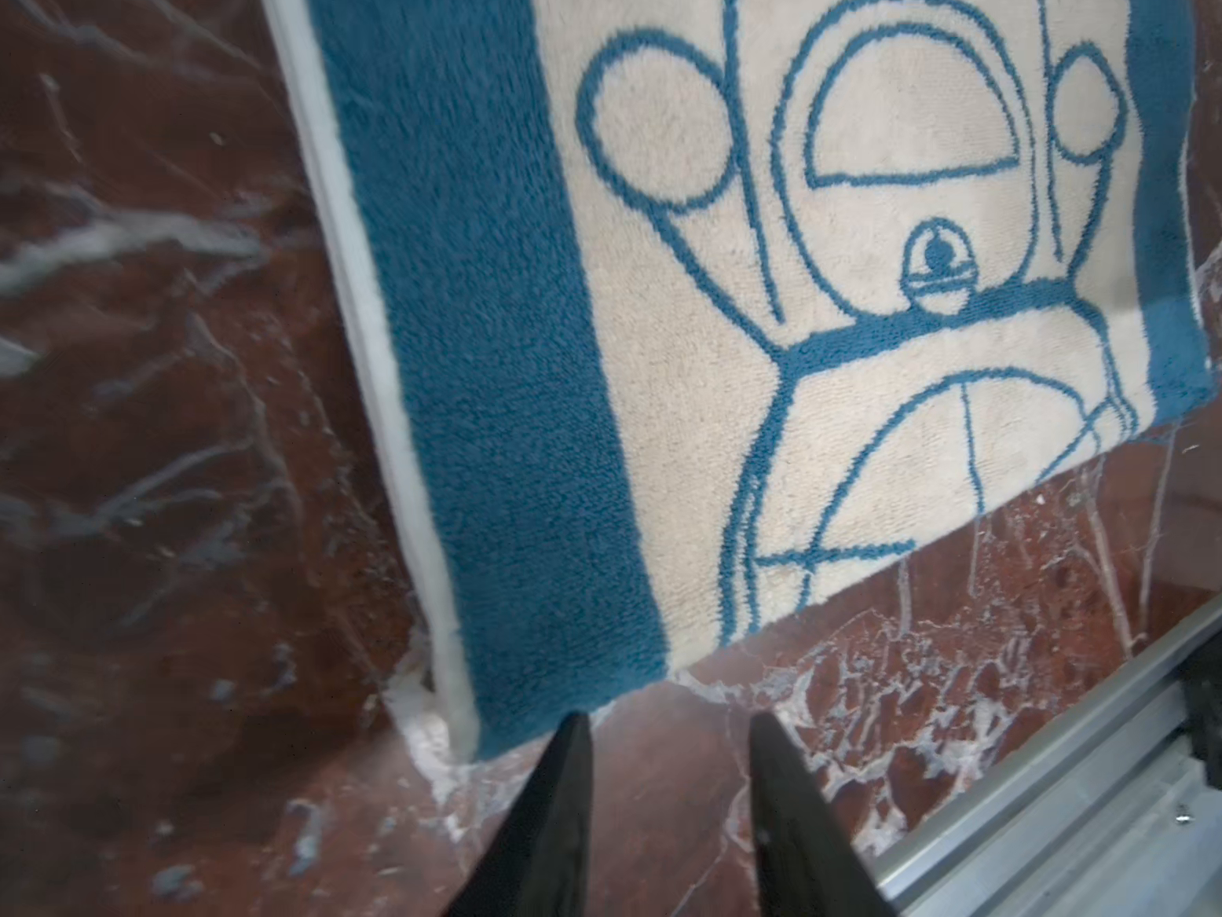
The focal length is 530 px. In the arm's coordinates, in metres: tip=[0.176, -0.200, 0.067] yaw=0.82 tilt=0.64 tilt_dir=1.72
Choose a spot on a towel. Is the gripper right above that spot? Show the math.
Towel: at (760, 254)
Where the gripper would land: (596, 667)
Error right in the image ~ 0.050 m
Error up in the image ~ 0.104 m
Image right, in the arm's axes = (cos(yaw), sin(yaw)) = (cos(0.82), sin(0.82)) = (0.682, 0.731)
Image up, in the arm's axes = (-sin(yaw), cos(yaw)) = (-0.731, 0.682)
Move = error right * image right + error up * image up = 0.050 * (0.682, 0.731) + 0.104 * (-0.731, 0.682) = (-0.042, 0.107) m
New position = tip + move = (0.176, -0.200) + (-0.042, 0.107) = (0.134, -0.093) m
Distance to move = sqrt((-0.042)**2 + 0.107**2) = 0.115 m
Lined up (within 0.02 m)? 0.115 >= 0.02, so no
